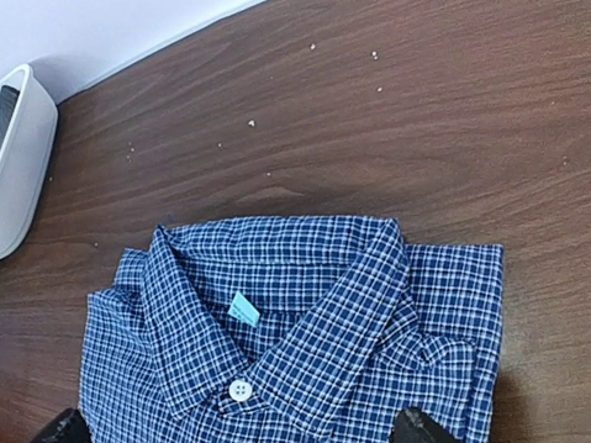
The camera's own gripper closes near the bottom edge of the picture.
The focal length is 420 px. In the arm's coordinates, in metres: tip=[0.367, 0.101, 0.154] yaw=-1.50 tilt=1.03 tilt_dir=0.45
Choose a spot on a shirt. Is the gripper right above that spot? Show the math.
Shirt: at (216, 411)
Where the gripper would land: (365, 426)
Error right in the picture ≈ -0.076 m
Error up in the picture ≈ 0.012 m
Picture right, in the arm's axes = (cos(yaw), sin(yaw)) = (cos(-1.50), sin(-1.50)) = (0.071, -0.997)
Picture up, in the arm's axes = (-sin(yaw), cos(yaw)) = (0.997, 0.071)
Move = error right · picture right + error up · picture up = -0.076 · (0.071, -0.997) + 0.012 · (0.997, 0.071) = (0.007, 0.077) m
New position = tip + move = (0.367, 0.101) + (0.007, 0.077) = (0.374, 0.178) m
Distance to move = √(0.007² + 0.077²) = 0.077 m
Lined up (within 0.02 m)? 0.077 ≥ 0.02, so no
